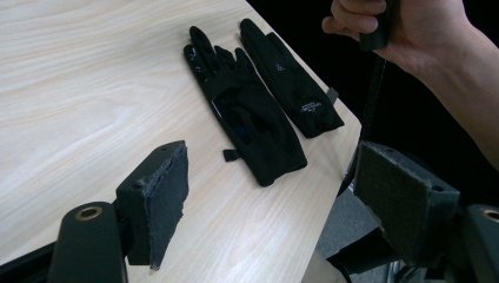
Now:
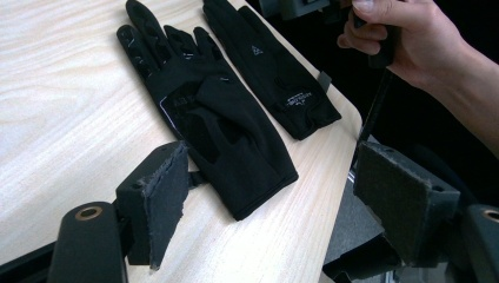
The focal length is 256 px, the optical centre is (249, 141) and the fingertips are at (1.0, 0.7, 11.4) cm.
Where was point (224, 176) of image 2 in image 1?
[254, 155]
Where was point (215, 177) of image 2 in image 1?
[248, 155]
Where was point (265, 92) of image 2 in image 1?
[285, 99]
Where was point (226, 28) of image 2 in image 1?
[257, 49]
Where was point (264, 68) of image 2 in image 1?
[285, 82]
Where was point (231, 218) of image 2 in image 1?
[258, 184]
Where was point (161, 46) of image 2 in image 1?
[214, 60]
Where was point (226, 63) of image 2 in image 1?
[257, 75]
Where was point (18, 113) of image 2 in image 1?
[127, 99]
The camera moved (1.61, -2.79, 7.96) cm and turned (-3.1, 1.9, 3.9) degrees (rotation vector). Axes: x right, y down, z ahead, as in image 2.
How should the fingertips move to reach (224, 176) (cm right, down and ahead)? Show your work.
In image 1: (254, 155)
Lens distortion: small
Without the rotation = (254, 155) rotated by (3.1, -1.9, -3.9) degrees = (246, 141)
Disparity in y = 141 - 176 = -35 px
Pixels from centre = 141 - 141 = 0 px
Depth = (focal length * move down - pixels from centre * move ahead) / disparity = (256 * (-2.79) - 0 * 7.96) / (-35) = (-714.24 - 0) / (-35) = -714.24 / (-35) = 20.4 cm
Right of the camera = (x - centre x) * depth / focal length = (224 - 249) * 20.4 / 256 = -2.0 cm
Down from the camera = (y - centre y) * depth / focal length = (176 - 141) * 20.4 / 256 = 2.8 cm
From the fingertips = (right, down, depth) - fingertips = (-2.0, 2.8, 20.4) - (1.0, 0.7, 11.4) = (-3.0, 2.1, 9.0) cm
Between the fingers? no
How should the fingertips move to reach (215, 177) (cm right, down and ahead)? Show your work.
In image 1: (248, 155)
Lens distortion: small
Without the rotation = (248, 155) rotated by (3.1, -1.9, -3.9) degrees = (240, 141)
Disparity in y = 141 - 177 = -36 px
Pixels from centre = 141 - 141 = 0 px
Depth = (focal length * move down - pixels from centre * move ahead) / disparity = (256 * (-2.79) - 0 * 7.96) / (-36) = (-714.24 - 0) / (-36) = -714.24 / (-36) = 19.8 cm
Right of the camera = (x - centre x) * depth / focal length = (215 - 249) * 19.8 / 256 = -2.6 cm
Down from the camera = (y - centre y) * depth / focal length = (177 - 141) * 19.8 / 256 = 2.8 cm
From the fingertips = (right, down, depth) - fingertips = (-2.6, 2.8, 19.8) - (1.0, 0.7, 11.4) = (-3.6, 2.1, 8.4) cm
Between the fingers? no
